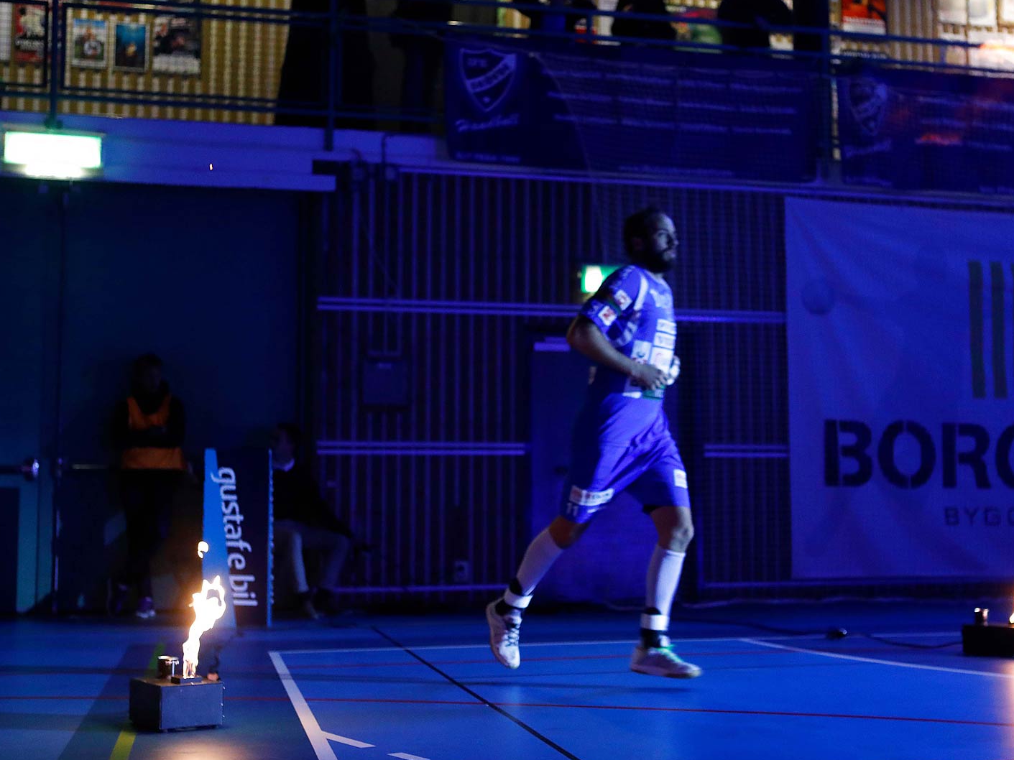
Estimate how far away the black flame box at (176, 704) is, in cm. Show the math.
Opposite edges: (129, 703), (223, 705)
Physical size: about 33.1 cm
Apparent size = sqrt((223 - 129)^2 + (705 - 703)^2) = 94 px
Focal length: about 1300 px
Distance = focal length * physical size / apparent size = 1300 * 33.1 / 94 = 457.8 cm
